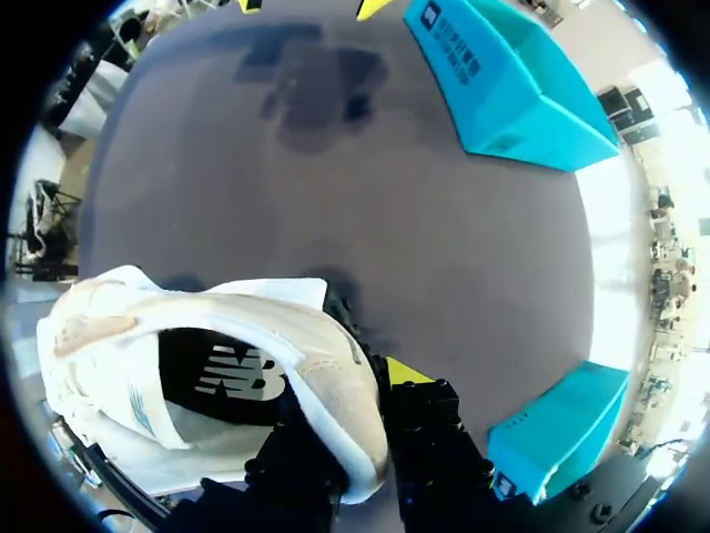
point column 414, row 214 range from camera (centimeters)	24.6
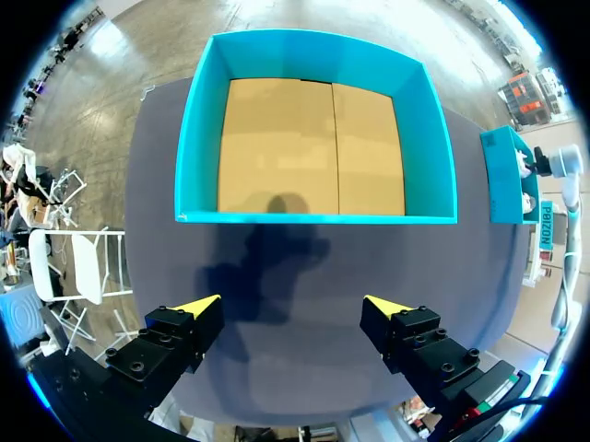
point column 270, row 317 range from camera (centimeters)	33.9
